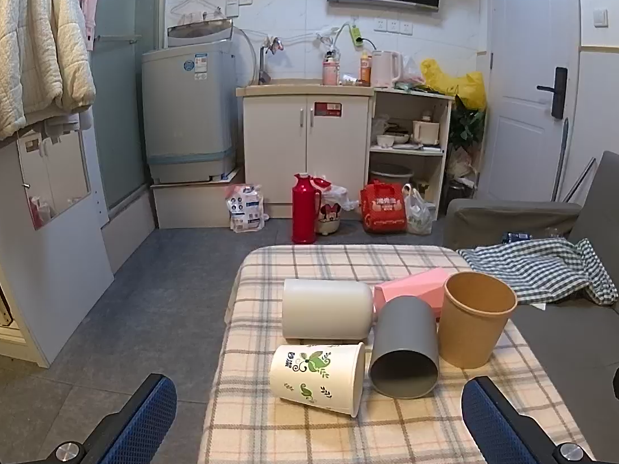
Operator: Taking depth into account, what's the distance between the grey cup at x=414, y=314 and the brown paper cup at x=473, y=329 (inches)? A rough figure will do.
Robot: 3 in
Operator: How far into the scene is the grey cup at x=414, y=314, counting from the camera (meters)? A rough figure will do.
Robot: 0.36 m
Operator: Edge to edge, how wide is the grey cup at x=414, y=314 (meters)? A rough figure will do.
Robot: 0.06 m
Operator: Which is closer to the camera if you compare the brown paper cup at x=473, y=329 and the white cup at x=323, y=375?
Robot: the white cup
